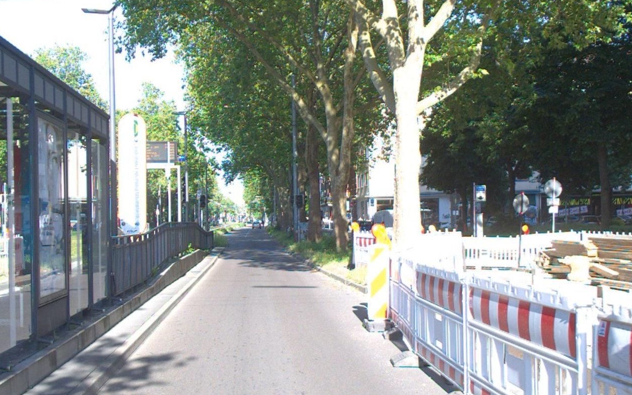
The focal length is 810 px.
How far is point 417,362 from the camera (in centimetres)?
878

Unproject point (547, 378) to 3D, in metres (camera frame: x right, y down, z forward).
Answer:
(1.49, 1.11, 5.30)

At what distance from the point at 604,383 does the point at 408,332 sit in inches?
230

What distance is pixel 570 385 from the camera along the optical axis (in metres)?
5.00

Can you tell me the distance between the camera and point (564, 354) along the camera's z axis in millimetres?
5062

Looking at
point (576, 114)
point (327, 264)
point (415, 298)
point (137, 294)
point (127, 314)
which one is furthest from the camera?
point (576, 114)

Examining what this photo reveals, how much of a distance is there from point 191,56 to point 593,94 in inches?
986

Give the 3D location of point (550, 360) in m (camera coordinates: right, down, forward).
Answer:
(1.47, 0.98, 5.18)

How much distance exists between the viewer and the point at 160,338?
10.6 meters

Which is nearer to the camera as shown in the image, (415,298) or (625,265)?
(415,298)

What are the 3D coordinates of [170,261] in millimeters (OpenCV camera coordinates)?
(-3589, 1507, 19711)

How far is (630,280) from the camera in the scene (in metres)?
19.1

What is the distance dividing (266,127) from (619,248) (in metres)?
47.9

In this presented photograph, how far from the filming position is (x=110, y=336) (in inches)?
396

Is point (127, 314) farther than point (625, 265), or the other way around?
point (625, 265)

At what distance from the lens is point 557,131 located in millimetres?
36842

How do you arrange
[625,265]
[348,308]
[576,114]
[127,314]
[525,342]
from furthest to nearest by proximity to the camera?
[576,114] > [625,265] > [348,308] > [127,314] > [525,342]

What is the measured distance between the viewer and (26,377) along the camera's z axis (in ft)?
21.3

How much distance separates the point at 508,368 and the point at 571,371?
1.10m

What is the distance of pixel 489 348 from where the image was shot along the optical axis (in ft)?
21.2

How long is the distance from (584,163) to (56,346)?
4726 centimetres

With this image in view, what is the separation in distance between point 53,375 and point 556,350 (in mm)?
4643

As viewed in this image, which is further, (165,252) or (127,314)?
(165,252)
